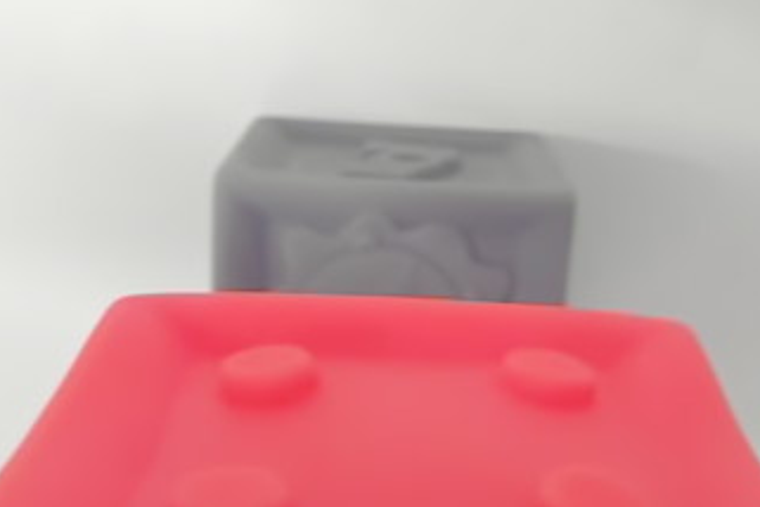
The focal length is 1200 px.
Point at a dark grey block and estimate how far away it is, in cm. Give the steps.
Pixel: (327, 207)
Endpoints: (215, 201), (572, 217)
Size in the image = √((572 − 215)² + (217 − 201)²) = 357 px
Actual size ≈ 5.4 cm
Distance = focal length × actual size ÷ size in the image = 1200 × 5.4 ÷ 357 = 18.2 cm
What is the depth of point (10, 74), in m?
0.227
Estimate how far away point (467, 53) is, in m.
0.225
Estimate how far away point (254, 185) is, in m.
0.181
